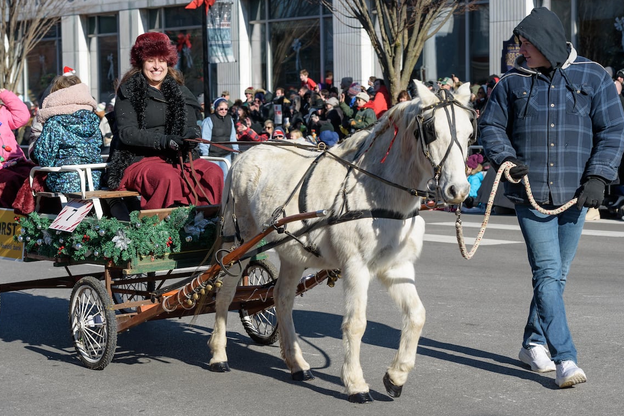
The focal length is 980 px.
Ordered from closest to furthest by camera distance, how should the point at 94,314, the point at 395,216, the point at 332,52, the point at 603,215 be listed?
the point at 395,216 → the point at 94,314 → the point at 603,215 → the point at 332,52

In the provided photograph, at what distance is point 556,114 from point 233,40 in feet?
80.5

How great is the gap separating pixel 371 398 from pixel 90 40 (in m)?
30.7

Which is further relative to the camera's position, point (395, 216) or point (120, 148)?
point (120, 148)

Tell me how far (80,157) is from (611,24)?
17.1 m

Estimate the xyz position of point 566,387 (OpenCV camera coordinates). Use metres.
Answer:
(1.52, 1.07, 5.90)

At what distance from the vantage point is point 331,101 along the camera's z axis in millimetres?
20988

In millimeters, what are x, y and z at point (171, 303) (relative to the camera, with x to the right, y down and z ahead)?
(-922, 625, 6452)

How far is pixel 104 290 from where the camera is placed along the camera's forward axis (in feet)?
21.1

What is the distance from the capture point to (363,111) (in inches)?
714

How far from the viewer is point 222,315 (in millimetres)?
6775

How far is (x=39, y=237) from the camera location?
7228mm

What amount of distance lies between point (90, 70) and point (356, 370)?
100 ft

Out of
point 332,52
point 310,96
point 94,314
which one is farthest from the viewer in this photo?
point 332,52

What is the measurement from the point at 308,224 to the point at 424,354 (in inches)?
61.9

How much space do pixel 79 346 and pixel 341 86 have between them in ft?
54.7

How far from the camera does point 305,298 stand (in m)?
9.05

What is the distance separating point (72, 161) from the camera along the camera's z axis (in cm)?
753

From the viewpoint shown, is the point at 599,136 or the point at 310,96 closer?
the point at 599,136

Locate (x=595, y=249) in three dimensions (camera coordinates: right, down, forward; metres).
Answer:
(3.42, 0.50, 11.91)

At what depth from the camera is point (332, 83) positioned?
24.4 m

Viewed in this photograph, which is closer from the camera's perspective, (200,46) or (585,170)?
(585,170)

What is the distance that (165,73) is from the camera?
7.41 metres
